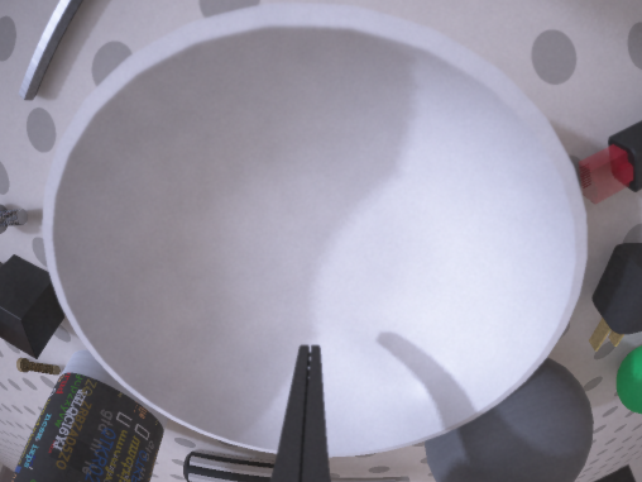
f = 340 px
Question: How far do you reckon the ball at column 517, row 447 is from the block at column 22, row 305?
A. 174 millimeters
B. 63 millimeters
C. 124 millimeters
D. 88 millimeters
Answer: A

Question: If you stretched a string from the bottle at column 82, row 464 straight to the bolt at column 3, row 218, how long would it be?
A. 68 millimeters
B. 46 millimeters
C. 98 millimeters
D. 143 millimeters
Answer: C

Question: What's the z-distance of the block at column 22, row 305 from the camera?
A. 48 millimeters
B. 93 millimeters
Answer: B

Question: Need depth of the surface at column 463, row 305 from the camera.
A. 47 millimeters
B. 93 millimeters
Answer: B

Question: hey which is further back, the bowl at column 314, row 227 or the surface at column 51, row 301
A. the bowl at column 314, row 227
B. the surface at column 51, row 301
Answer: B

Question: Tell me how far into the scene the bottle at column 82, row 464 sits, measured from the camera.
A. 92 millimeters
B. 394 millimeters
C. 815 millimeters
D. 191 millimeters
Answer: A

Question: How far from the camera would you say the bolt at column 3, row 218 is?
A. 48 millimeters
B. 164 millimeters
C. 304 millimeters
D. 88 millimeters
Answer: D

